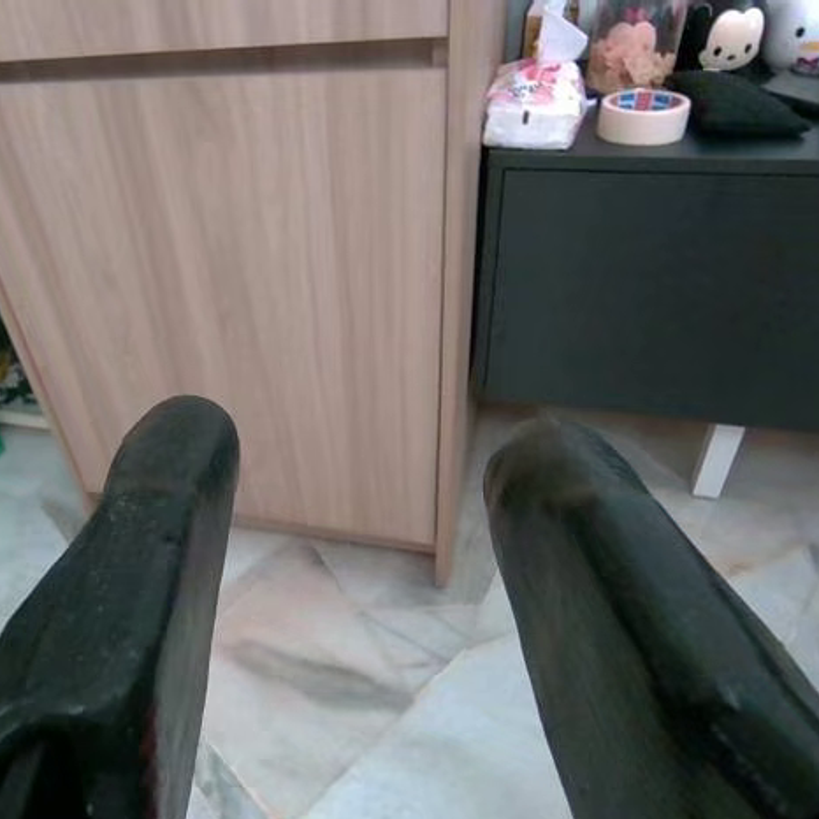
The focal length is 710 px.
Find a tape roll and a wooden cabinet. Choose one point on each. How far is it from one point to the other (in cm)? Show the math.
Tape roll: at (642, 118), depth ≈ 73.1 cm
Wooden cabinet: at (220, 266), depth ≈ 74.3 cm
Offset in the image plane ≈ 46.9 cm
Depth offset = 74.3 - 73.1 = 1.2 cm
Total distance = sqrt(offset in the image plane^2 + depth offset^2) = sqrt(46.9^2 + 1.2^2) = 46.9 cm
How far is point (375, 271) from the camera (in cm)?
69.7
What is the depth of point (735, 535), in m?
0.991
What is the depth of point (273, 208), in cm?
68.3
